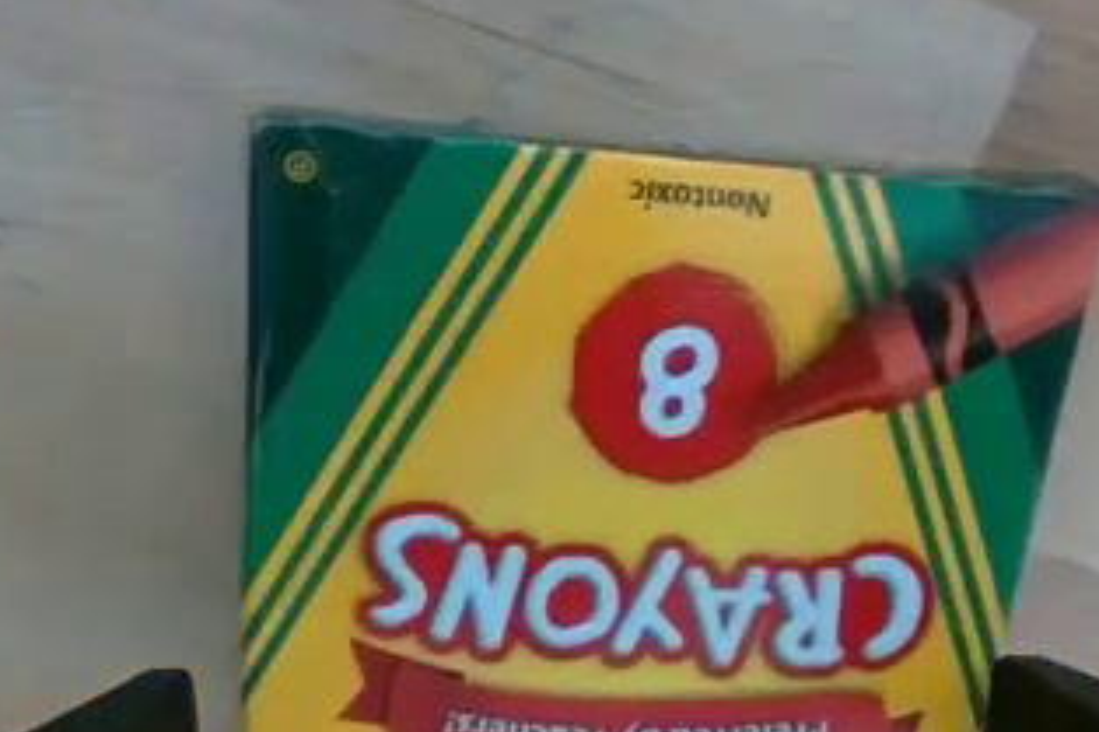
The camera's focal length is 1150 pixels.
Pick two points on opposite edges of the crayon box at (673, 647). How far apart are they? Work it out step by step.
Real span ≈ 6.8 cm
Edges: (245, 611), (988, 674)
Apparent span = √((988 − 245)² + (674 − 611)²) = 746 px
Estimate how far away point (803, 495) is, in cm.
9.9
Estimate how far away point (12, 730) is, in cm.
11.9
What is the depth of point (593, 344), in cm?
9.4
